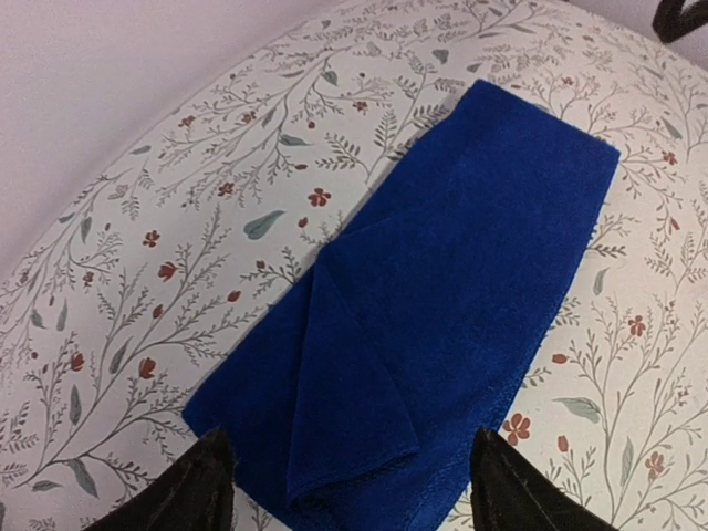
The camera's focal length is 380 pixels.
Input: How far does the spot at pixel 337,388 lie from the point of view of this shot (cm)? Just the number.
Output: 19.5
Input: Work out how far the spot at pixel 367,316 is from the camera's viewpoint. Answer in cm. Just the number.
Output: 21.1
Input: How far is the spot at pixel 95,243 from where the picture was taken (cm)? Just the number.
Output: 28.7
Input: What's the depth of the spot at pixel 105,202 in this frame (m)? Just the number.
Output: 0.311
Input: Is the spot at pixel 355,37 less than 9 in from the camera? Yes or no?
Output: no
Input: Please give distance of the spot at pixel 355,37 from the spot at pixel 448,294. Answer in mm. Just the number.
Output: 332
